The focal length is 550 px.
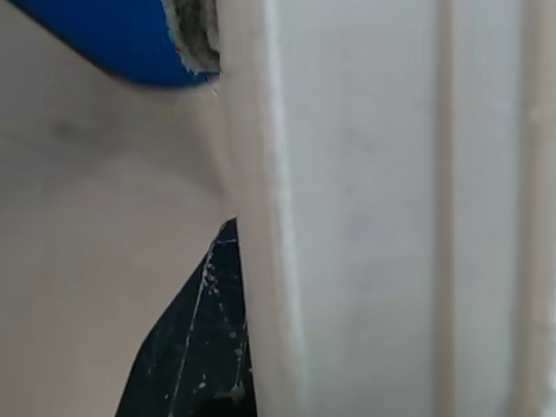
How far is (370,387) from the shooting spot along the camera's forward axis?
58mm

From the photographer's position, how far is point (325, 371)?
5.8cm

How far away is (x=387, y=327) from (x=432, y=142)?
0.020 metres

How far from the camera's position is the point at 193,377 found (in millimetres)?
62

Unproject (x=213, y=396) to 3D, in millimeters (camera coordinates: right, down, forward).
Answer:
(-7, 20, 61)

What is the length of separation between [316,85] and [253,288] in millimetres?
22

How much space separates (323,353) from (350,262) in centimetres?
1.0

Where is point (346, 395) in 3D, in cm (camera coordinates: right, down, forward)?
(0.7, 2.0, 5.8)

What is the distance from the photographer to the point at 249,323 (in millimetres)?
61

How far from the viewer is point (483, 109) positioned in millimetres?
55

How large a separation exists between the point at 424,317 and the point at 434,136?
19 millimetres

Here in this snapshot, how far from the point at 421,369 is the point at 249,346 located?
19 mm

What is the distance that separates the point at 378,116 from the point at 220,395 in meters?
0.035

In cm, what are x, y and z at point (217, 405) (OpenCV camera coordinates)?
(-0.7, 2.2, 6.1)

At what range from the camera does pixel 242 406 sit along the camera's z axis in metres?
0.062

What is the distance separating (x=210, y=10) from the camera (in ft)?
0.207

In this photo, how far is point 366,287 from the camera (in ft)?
0.187

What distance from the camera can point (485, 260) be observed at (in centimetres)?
5.7
